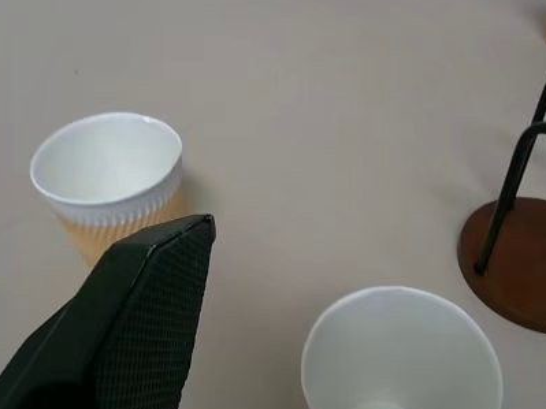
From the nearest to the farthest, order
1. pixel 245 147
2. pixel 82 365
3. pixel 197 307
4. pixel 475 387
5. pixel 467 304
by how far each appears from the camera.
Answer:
pixel 82 365 → pixel 197 307 → pixel 475 387 → pixel 467 304 → pixel 245 147

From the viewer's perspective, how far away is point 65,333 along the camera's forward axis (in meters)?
0.066

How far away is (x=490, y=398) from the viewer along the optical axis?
0.182 meters

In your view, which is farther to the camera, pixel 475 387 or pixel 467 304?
pixel 467 304

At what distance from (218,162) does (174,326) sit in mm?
319

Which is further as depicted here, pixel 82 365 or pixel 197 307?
pixel 197 307

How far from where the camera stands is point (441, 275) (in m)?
0.306

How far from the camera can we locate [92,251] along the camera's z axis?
271 millimetres

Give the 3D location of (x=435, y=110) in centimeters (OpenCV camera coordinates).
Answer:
(13.2, -7.7, 42.8)

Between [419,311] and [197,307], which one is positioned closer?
[197,307]

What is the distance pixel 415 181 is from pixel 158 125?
0.179 metres

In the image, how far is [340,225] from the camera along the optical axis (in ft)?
1.134

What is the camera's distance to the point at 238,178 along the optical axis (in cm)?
38.3

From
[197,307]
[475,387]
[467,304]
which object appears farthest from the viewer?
[467,304]

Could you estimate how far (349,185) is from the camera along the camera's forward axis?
37.1 cm

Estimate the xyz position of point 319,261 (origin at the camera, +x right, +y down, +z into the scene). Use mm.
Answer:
(28, 34, 324)

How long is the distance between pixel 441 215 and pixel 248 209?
126mm

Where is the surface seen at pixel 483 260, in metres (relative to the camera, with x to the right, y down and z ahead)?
(0.115, 0.031, 0.286)

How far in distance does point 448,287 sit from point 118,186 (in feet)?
0.627

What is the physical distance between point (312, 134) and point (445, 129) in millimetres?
104

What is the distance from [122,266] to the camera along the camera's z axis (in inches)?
2.98

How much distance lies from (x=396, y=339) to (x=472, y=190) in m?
0.175

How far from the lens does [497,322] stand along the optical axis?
11.29 inches
